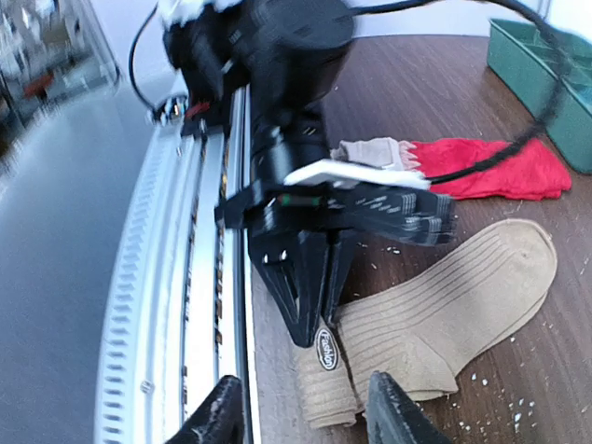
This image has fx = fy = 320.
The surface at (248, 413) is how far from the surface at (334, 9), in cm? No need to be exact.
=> 26 centimetres
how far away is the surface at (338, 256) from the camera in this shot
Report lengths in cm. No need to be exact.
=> 20 centimetres
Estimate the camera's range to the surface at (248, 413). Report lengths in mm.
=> 195 millimetres
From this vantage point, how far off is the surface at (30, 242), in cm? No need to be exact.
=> 32 centimetres
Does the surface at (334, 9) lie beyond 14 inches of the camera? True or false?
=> false
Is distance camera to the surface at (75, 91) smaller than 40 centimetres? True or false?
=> false
